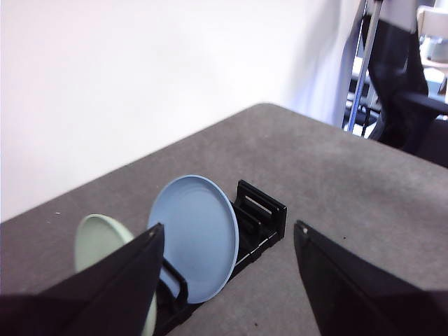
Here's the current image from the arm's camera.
Question for the scene: gripper goes 900 mm ahead in its facing direction — is the blue plate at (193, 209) still beyond it? (yes/no)
=> No.
How far left or right of the fingertips is the blue plate in mm? Roughly is fine. Number only. Positive means right.
=> -59
